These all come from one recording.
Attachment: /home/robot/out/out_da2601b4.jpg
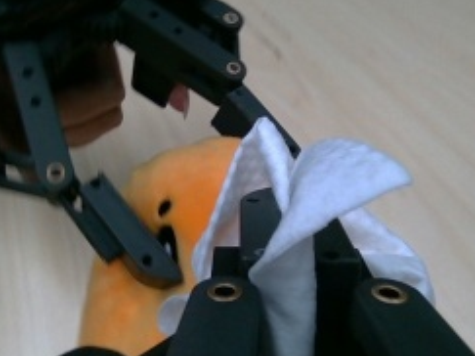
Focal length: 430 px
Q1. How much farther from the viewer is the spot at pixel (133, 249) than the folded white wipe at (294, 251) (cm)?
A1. About 4.7 cm.

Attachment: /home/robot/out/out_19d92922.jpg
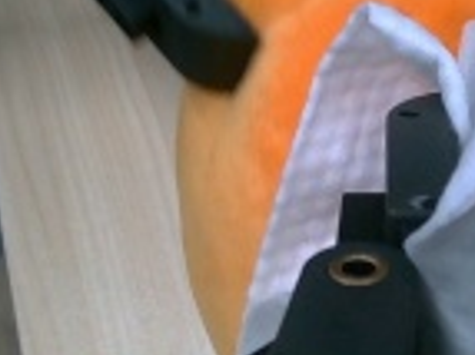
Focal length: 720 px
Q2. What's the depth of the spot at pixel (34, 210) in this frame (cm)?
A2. About 26.1 cm.

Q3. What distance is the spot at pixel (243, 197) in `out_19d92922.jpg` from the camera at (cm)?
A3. About 10.9 cm.

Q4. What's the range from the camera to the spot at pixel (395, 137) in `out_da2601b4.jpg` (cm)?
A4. About 31.1 cm.

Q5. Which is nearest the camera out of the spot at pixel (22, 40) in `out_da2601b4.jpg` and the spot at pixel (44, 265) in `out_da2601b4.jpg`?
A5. The spot at pixel (22, 40) in `out_da2601b4.jpg`.

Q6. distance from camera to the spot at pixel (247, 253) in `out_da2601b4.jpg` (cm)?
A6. About 7.8 cm.

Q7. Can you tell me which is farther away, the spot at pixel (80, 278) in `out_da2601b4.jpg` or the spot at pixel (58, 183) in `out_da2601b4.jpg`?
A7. The spot at pixel (80, 278) in `out_da2601b4.jpg`.

